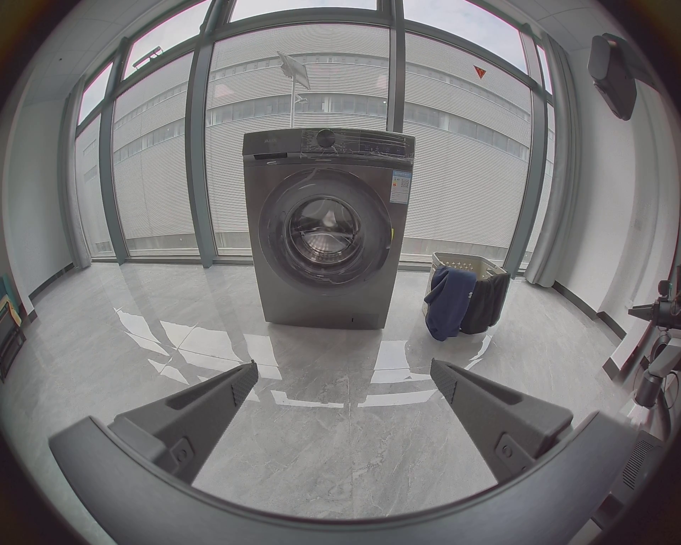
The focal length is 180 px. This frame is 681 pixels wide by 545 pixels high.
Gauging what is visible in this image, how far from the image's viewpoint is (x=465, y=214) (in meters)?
1.38

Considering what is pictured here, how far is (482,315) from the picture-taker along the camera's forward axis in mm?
745

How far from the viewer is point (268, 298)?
0.80 meters

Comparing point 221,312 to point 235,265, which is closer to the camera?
point 221,312

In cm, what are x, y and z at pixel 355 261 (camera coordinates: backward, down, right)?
(-69.0, -4.0, 5.8)

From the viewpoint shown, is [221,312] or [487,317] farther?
[221,312]

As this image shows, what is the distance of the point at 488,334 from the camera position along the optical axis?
0.83 metres

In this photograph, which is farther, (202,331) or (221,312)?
(221,312)

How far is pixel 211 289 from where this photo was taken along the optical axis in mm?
1124

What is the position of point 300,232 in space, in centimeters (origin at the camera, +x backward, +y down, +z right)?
(-66.4, -14.4, -14.3)

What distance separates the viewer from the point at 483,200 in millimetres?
1316

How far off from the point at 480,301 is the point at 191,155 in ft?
6.69

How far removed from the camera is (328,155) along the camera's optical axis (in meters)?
0.53

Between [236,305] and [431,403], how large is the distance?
1.08 metres

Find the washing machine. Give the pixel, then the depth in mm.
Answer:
(327, 227), 658 mm

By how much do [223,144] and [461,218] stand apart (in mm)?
2040

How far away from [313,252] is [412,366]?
61.9 cm

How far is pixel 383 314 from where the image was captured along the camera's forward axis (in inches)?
32.70
